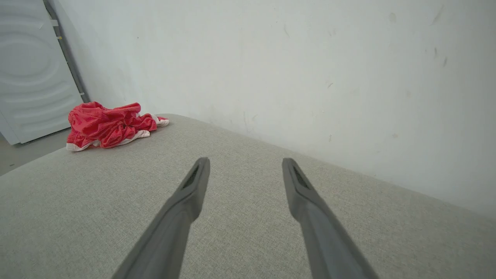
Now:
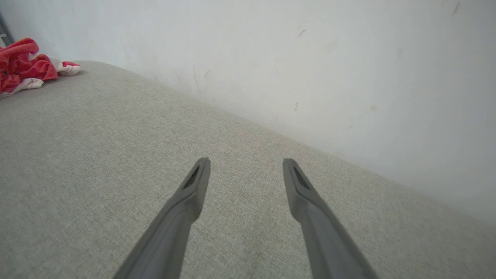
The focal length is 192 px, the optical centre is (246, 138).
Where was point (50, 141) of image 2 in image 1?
[176, 171]
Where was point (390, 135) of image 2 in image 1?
[412, 156]
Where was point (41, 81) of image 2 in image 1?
[148, 132]
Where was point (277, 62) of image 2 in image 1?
[311, 106]
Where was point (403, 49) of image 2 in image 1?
[408, 92]
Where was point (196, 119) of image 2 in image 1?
[259, 152]
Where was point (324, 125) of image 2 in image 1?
[355, 151]
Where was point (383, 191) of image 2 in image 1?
[407, 197]
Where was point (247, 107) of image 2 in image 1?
[289, 140]
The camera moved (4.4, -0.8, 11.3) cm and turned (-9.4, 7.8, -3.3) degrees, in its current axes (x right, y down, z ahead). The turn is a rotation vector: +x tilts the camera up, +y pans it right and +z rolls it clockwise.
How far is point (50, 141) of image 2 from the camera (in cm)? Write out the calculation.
Match in image 1: (176, 171)
Lens distortion: too large to triangulate
Estimated depth: about 19.5 cm
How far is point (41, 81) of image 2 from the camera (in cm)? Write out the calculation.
Match in image 1: (148, 132)
Lens distortion: too large to triangulate
Estimated depth: about 29.1 cm
